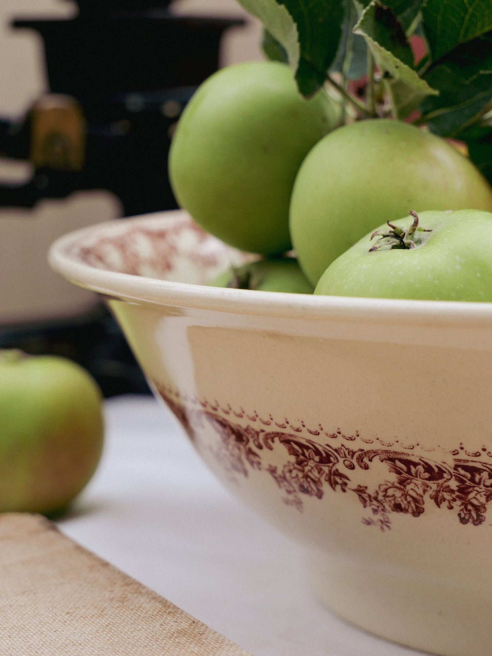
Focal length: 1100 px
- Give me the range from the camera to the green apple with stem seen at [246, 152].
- 48.8 cm.
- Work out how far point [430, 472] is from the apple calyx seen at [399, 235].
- 8.6 cm.
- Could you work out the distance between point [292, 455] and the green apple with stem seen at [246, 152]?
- 15.0 cm.
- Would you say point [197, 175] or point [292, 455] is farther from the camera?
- Point [197, 175].
